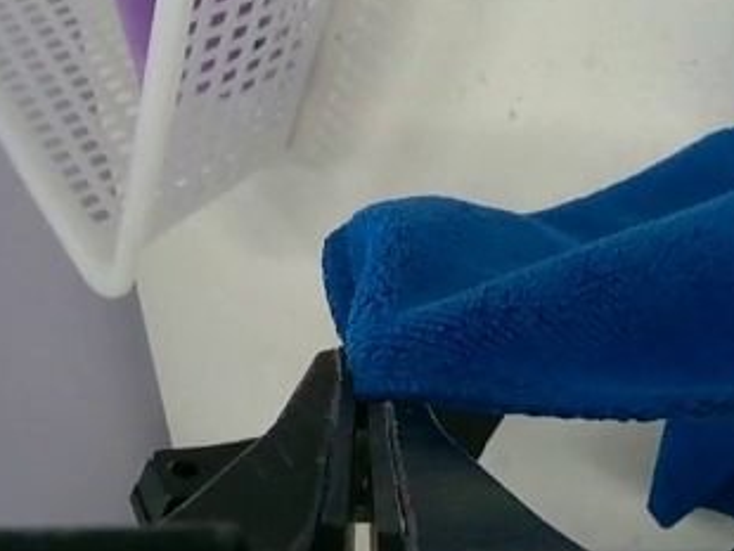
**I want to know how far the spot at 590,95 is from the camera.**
29.9 cm.

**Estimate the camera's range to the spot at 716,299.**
It's roughly 13.3 cm from the lens.

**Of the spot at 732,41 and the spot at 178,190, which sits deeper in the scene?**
The spot at 178,190 lies farther out.

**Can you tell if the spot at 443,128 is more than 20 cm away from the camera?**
Yes.

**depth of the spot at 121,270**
Looks like 38.0 cm.

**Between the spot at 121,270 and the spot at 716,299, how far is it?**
About 28.9 cm apart.

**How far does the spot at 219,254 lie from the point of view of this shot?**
Estimated at 54.2 cm.

